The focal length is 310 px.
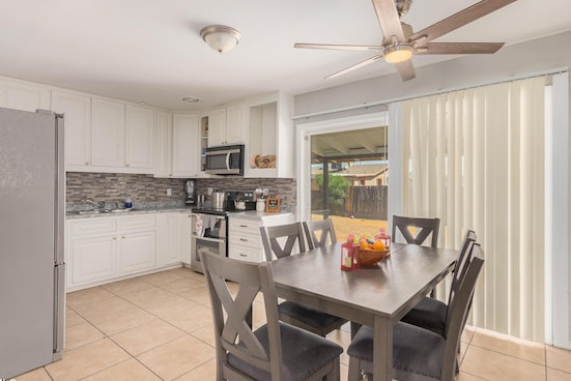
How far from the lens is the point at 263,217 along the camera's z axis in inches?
148

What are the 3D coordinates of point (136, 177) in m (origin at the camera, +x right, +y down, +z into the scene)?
(-2.28, -0.20, 4.71)

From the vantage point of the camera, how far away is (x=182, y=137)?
4.84 m

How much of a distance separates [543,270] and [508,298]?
35 centimetres

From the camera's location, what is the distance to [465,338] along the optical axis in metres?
2.68

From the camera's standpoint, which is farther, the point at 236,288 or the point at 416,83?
the point at 236,288

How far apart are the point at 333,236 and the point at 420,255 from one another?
0.72 metres

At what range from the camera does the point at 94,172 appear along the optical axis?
4.11 metres

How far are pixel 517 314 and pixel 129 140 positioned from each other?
4.72m

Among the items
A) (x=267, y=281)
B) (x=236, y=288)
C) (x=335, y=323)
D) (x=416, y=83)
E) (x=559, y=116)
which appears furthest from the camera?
(x=236, y=288)

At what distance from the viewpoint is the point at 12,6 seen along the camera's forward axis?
1.97 meters

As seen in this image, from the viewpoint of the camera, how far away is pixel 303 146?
411cm

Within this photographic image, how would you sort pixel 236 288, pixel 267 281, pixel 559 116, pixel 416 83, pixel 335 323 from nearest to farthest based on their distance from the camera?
pixel 267 281 < pixel 335 323 < pixel 559 116 < pixel 416 83 < pixel 236 288

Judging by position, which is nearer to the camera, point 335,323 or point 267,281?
point 267,281

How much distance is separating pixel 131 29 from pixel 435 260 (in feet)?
8.96

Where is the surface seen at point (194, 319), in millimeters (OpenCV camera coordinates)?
(-860, 1211, 2952)

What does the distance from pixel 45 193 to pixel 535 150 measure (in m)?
3.65

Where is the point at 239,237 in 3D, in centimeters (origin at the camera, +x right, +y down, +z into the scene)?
(-58, 59, 396)

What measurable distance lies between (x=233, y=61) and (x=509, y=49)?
7.79 feet

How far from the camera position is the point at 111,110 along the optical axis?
161 inches

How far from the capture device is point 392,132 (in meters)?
3.28

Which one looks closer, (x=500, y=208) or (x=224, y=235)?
(x=500, y=208)

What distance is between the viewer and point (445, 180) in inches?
116
